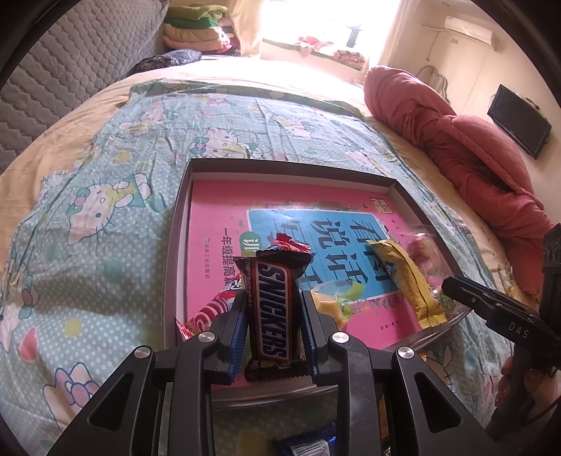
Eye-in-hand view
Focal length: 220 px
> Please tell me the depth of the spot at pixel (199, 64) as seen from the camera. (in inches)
30.2 inches
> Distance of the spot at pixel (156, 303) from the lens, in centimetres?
13.9 centimetres
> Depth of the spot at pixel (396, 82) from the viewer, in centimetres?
52.0 centimetres
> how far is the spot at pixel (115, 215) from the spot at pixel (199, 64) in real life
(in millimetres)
1071 millimetres
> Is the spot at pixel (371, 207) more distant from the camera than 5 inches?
Yes
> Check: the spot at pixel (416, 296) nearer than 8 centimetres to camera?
No
